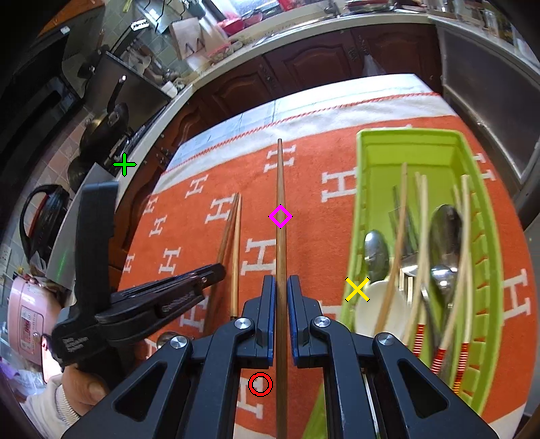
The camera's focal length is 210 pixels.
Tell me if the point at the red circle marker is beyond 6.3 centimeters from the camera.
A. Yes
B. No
A
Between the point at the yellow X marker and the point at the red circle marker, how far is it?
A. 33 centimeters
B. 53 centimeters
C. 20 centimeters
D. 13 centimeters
D
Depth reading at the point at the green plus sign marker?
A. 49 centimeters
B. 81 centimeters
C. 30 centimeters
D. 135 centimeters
A
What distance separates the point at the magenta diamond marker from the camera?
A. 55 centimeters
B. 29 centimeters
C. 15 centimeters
C
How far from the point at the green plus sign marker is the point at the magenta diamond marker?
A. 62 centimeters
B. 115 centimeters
A
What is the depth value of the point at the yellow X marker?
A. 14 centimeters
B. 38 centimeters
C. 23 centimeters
A
